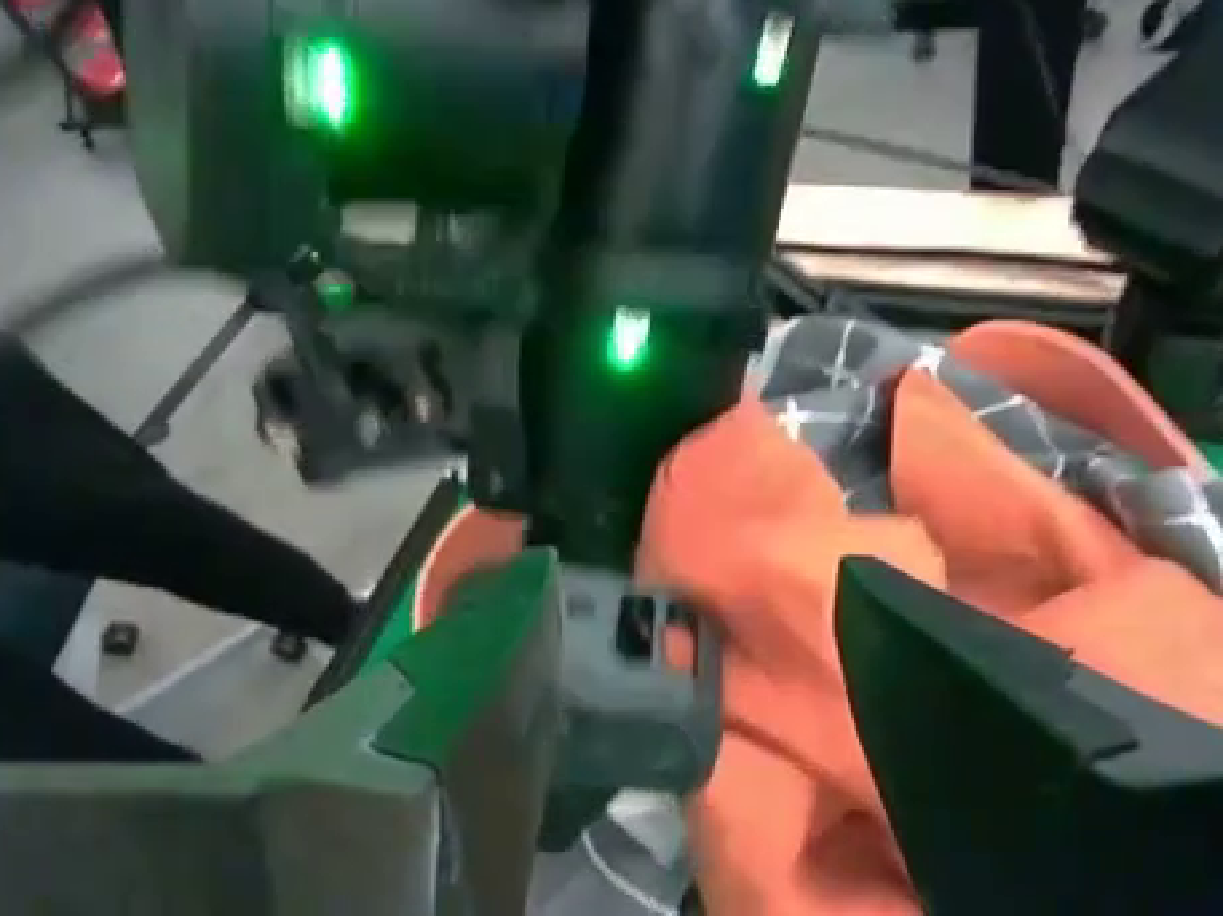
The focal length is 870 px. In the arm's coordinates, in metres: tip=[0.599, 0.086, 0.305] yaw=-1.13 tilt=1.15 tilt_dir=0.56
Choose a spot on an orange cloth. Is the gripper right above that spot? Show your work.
Orange cloth: at (753, 531)
Spot straight below the gripper: (774, 815)
Gap right in the image ≈ 0.004 m
Gap up in the image ≈ 0.047 m
Image right, in the arm's axes = (cos(yaw), sin(yaw)) = (cos(-1.13), sin(-1.13)) = (0.427, -0.904)
Image up, in the arm's axes = (-sin(yaw), cos(yaw)) = (0.904, 0.427)
Move = gap right × image right + gap up × image up = 0.004 × (0.427, -0.904) + 0.047 × (0.904, 0.427) = (0.044, 0.016) m
Goal = tip + move = (0.599, 0.086) + (0.044, 0.016) = (0.643, 0.102) m
Length of the move = √(0.044² + 0.016²) = 0.047 m
Lined up (within 0.02 m)? 0.047 ≥ 0.02, so no
